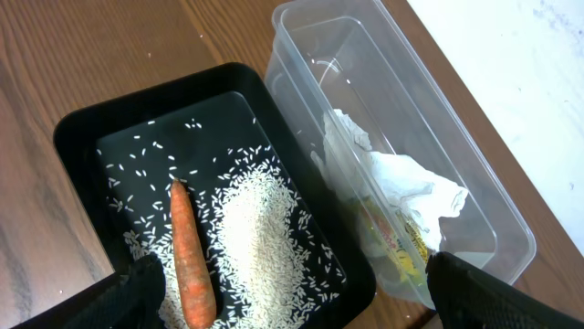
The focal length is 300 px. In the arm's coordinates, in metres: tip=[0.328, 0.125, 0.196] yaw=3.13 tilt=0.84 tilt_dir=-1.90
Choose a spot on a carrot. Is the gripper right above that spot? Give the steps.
Carrot: pixel (197, 297)
Spot straight below the gripper: (219, 267)
Offset right in the image: about -0.019 m
Offset up in the image: about -0.024 m
Image right, in the arm's axes = (cos(yaw), sin(yaw)) = (cos(3.13), sin(3.13)) = (-1.000, 0.012)
Image up, in the arm's axes = (-sin(yaw), cos(yaw)) = (-0.012, -1.000)
Move = offset right * image right + offset up * image up = -0.019 * (-1.000, 0.012) + (-0.024) * (-0.012, -1.000) = (0.019, 0.024) m
Target = tip + move = (0.328, 0.125) + (0.019, 0.024) = (0.347, 0.149) m
Length of the move = sqrt(0.019^2 + 0.024^2) = 0.031 m
Lined up (within 0.02 m)? 0.031 >= 0.02, so no
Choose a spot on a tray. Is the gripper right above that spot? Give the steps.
Tray: pixel (205, 114)
Spot straight below the gripper: (219, 267)
Offset right in the image: about -0.028 m
Offset up in the image: about 0.154 m
Image right, in the arm's axes = (cos(yaw), sin(yaw)) = (cos(3.13), sin(3.13)) = (-1.000, 0.012)
Image up, in the arm's axes = (-sin(yaw), cos(yaw)) = (-0.012, -1.000)
Move = offset right * image right + offset up * image up = -0.028 * (-1.000, 0.012) + 0.154 * (-0.012, -1.000) = (0.026, -0.154) m
Target = tip + move = (0.328, 0.125) + (0.026, -0.154) = (0.354, -0.029) m
Length of the move = sqrt(0.026^2 + (-0.154)^2) = 0.156 m
Lined up (within 0.02 m)? 0.156 >= 0.02, so no
